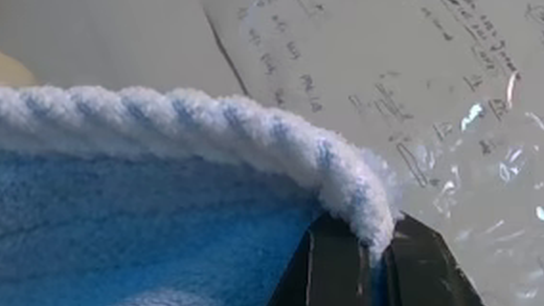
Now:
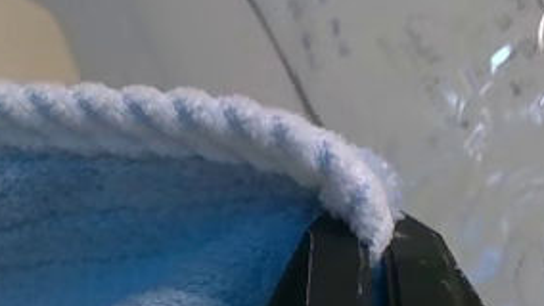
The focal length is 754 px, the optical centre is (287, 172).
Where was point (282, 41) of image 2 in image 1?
[255, 95]
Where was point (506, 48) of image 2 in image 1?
[476, 107]
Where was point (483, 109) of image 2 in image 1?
[453, 167]
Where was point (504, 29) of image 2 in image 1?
[474, 88]
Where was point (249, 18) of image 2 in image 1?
[224, 71]
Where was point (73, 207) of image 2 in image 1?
moved
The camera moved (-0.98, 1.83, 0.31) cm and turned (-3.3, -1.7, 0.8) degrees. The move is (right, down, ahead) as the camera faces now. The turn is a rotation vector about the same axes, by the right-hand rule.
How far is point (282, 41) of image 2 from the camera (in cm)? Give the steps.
In image 1: (255, 95)
Lens distortion: small
With the camera's turn undone = (255, 95) rotated by (3.3, 1.7, -0.8) degrees = (276, 51)
Parallax in y = 51 − 41 = 10 px
Pixels from centre = 51 − 172 = -121 px
Depth = (focal length × move down − pixels from centre × move ahead) ÷ parallax = (754 × 1.83 − (-121) × 0.31) ÷ 10 = (1379.82 − (-37.51)) ÷ 10 = 1417.33 ÷ 10 = 141.7 cm
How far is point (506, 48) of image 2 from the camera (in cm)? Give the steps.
In image 1: (476, 107)
Lens distortion: small
With the camera's turn undone = (476, 107) rotated by (3.3, 1.7, -0.8) degrees = (500, 59)
Parallax in y = 59 − 48 = 11 px
Pixels from centre = 59 − 172 = -113 px
Depth = (focal length × move down − pixels from centre × move ahead) ÷ parallax = (754 × 1.83 − (-113) × 0.31) ÷ 11 = (1379.82 − (-35.03)) ÷ 11 = 1414.85 ÷ 11 = 128.6 cm
